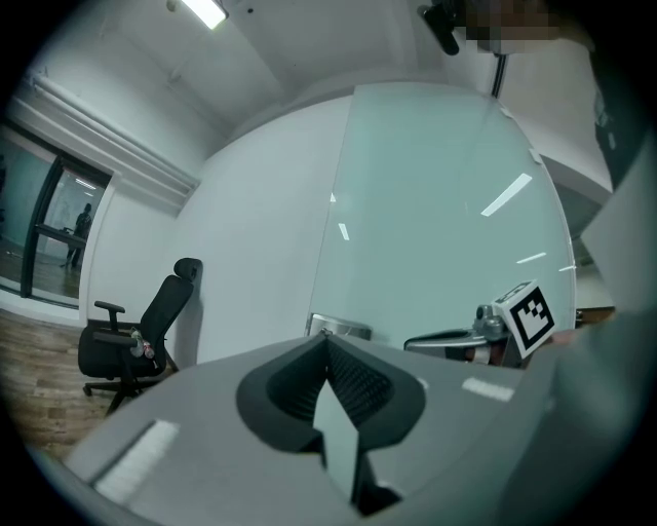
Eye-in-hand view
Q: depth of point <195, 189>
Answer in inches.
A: The depth is 57.3 in.
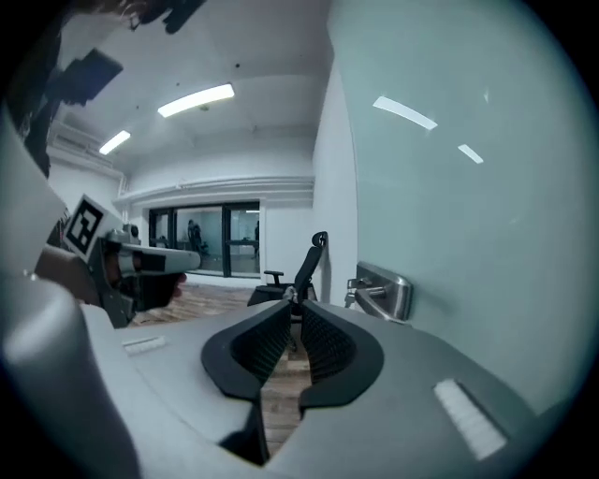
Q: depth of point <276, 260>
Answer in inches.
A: The depth is 98.3 in.
